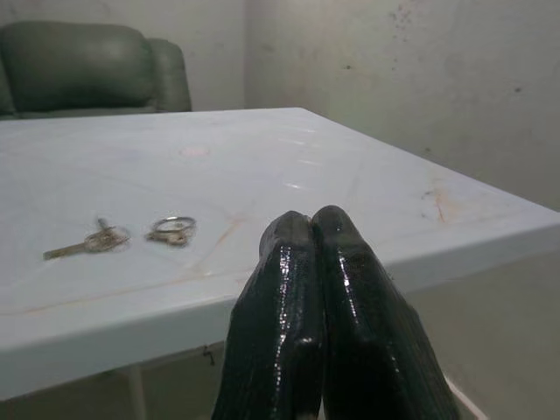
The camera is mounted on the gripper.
Question: So how far away from us is the point at (135, 211) in this picture, in millimeters? Use a full sentence.
Answer: The distance from the camera to the point at (135, 211) is 387 mm.

Question: The key located at (90, 242) is how far from the camera, in millimeters? Use a full sentence.
Answer: From where the picture was taken, the key located at (90, 242) is about 321 mm away.

Question: What's the depth of the point at (430, 133) in this frame, in millimeters? Use a full sentence.
Answer: The point at (430, 133) has a depth from the camera of 900 mm.

Question: Is the point at (287, 196) less than 300 mm from the camera? True or false?
Answer: false

